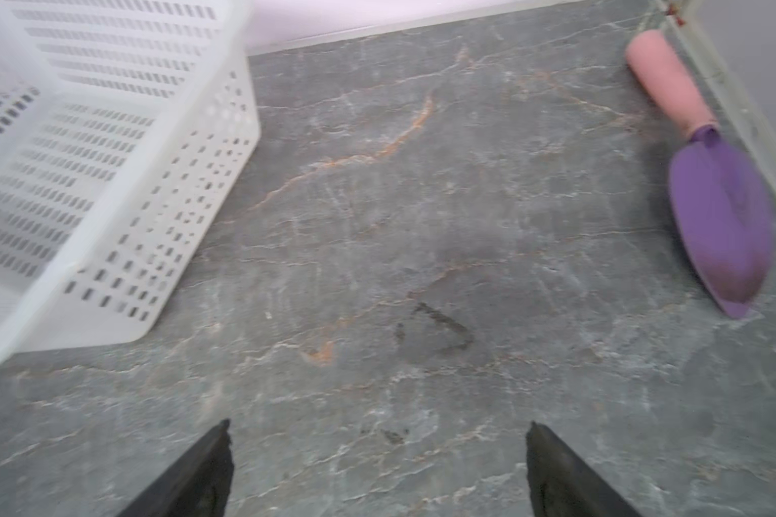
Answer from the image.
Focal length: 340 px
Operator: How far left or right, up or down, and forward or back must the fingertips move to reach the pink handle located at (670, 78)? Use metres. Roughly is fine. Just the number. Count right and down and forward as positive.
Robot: (0.21, -0.09, 0.21)
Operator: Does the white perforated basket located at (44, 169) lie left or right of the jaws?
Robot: left
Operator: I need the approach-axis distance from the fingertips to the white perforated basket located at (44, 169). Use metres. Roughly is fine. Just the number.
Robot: 0.28
